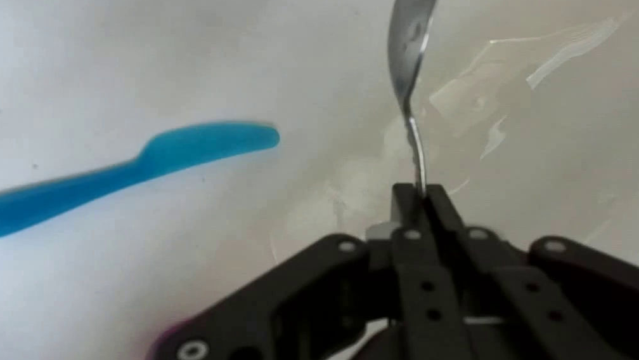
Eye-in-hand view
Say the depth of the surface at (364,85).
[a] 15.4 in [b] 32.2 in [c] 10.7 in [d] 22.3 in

[c] 10.7 in

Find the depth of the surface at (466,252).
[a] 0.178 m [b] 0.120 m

[b] 0.120 m

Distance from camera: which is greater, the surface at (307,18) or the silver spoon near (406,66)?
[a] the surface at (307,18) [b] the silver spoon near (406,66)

[a] the surface at (307,18)

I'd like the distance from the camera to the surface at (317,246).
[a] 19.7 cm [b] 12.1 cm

[b] 12.1 cm

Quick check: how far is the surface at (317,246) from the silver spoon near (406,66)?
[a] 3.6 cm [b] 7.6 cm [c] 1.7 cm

[b] 7.6 cm

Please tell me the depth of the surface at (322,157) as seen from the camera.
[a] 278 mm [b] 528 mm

[a] 278 mm

